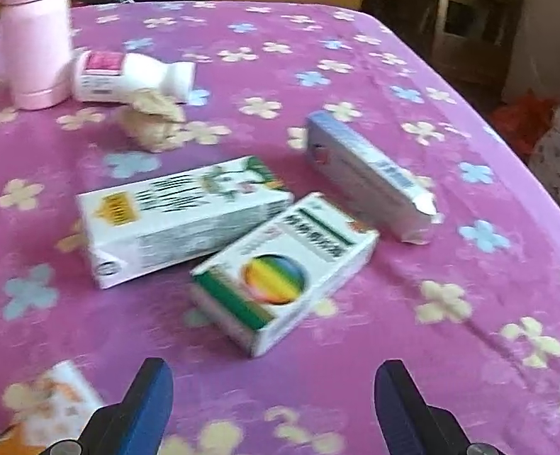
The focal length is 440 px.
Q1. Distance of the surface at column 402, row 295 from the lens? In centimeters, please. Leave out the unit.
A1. 26.3

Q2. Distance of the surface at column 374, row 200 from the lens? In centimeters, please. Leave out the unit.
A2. 29.9

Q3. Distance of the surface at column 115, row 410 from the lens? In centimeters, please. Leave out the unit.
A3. 8.9

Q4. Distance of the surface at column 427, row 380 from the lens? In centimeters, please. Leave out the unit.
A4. 22.2

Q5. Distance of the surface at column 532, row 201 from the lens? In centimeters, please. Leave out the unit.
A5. 37.1

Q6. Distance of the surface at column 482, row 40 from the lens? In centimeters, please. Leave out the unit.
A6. 139.1

